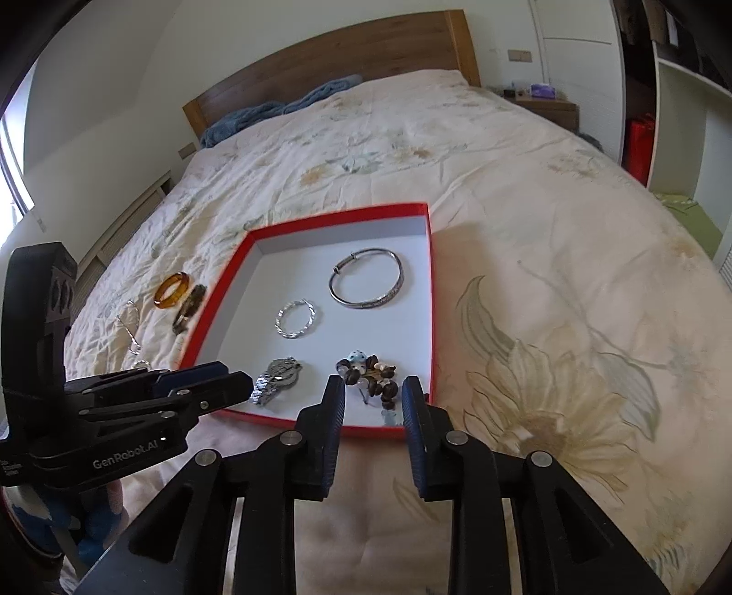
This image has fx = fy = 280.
From the camera, how far is the spot at (343, 313)?
9.5in
Verify: the spot at (450, 324) has smaller depth from the camera than the spot at (336, 107). Reply YES or NO.
YES
How far from the spot at (334, 97) is the spot at (450, 324)?
50.1in
How far off is the spot at (153, 181) from whoever took this picture?
58.5in
Who's closer to the camera, the spot at (334, 97) or the spot at (455, 218)?
the spot at (455, 218)
Depth of the spot at (456, 348) from the viewer?
7.4in
